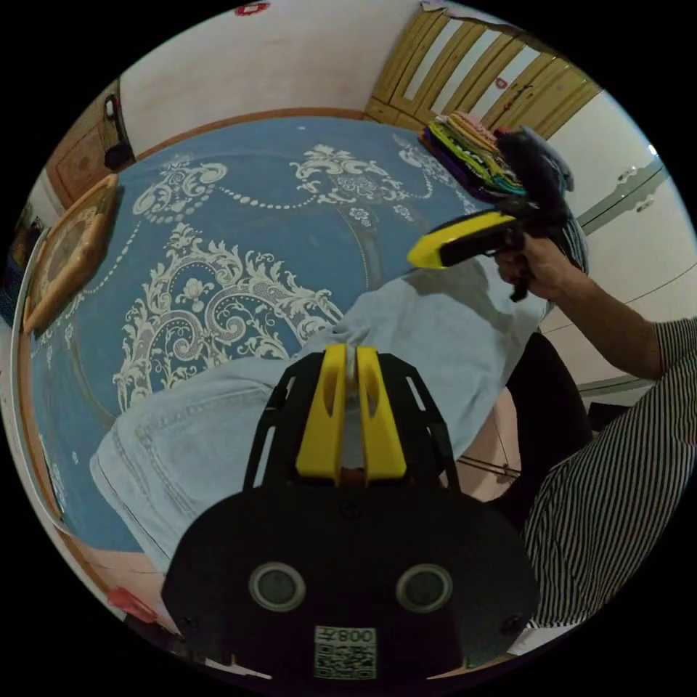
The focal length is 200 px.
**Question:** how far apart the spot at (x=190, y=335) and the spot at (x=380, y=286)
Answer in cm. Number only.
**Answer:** 34.5

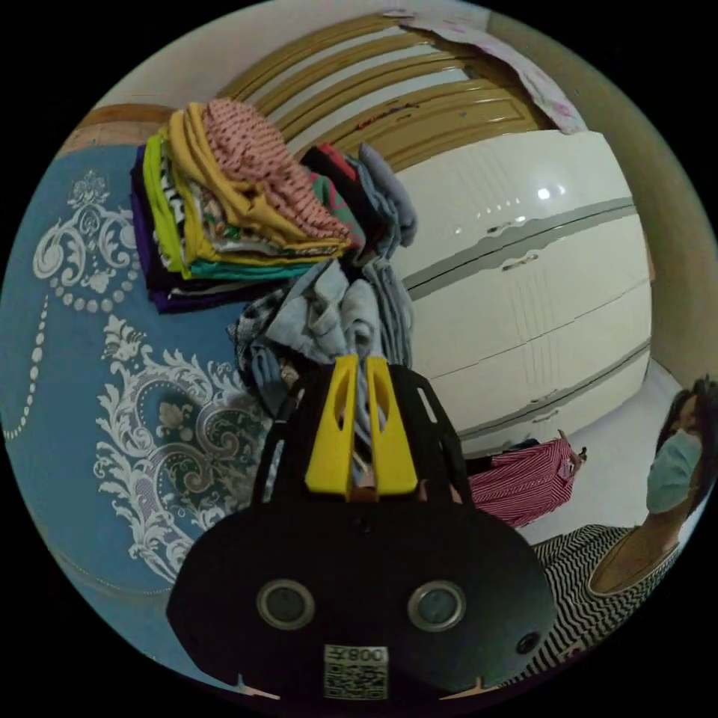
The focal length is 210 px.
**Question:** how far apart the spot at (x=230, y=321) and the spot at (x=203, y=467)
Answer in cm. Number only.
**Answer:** 29.0

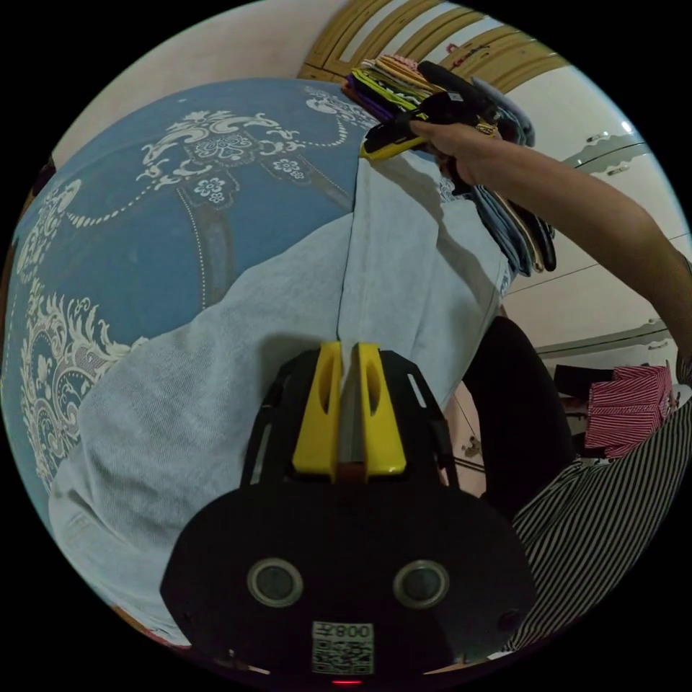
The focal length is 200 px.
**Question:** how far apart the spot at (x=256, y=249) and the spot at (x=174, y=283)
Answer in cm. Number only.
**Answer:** 10.5

